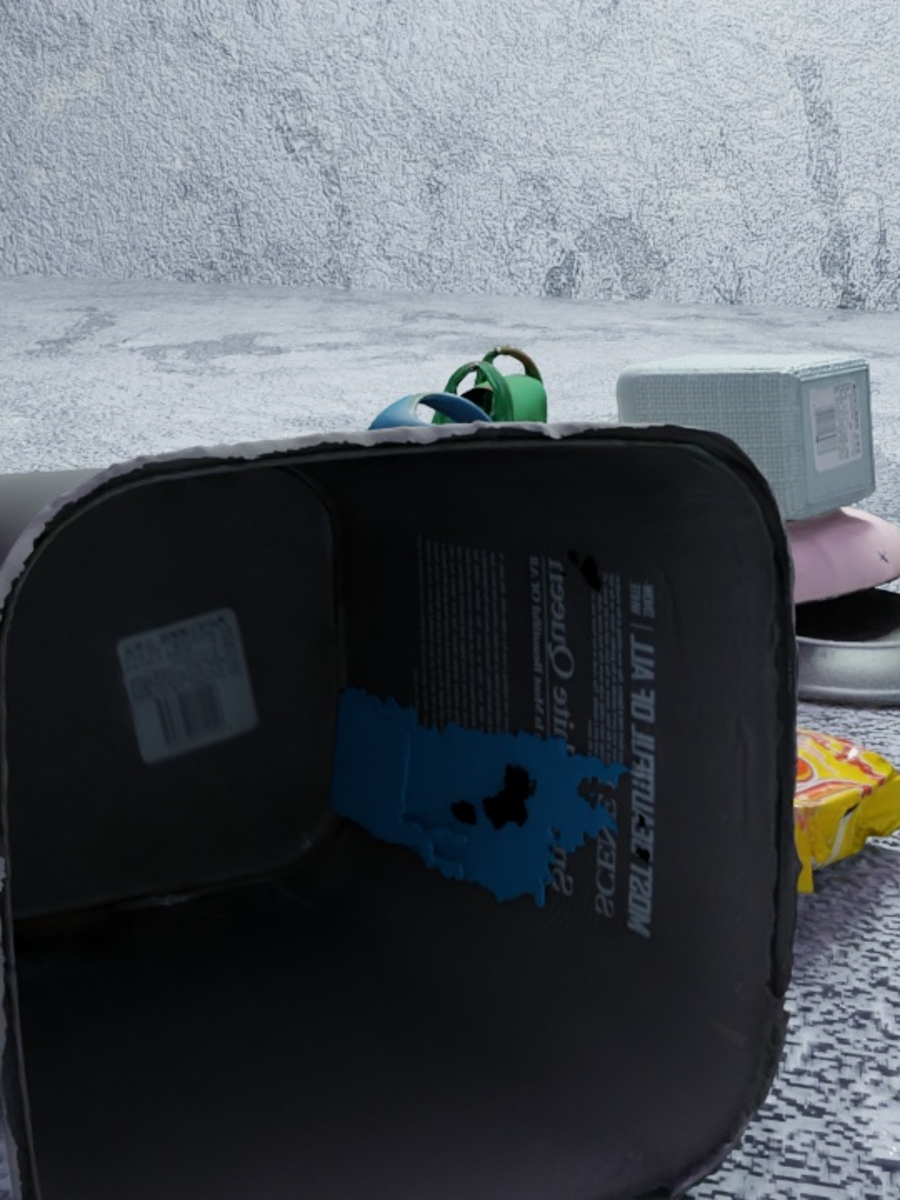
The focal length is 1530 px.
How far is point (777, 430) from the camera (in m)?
0.782
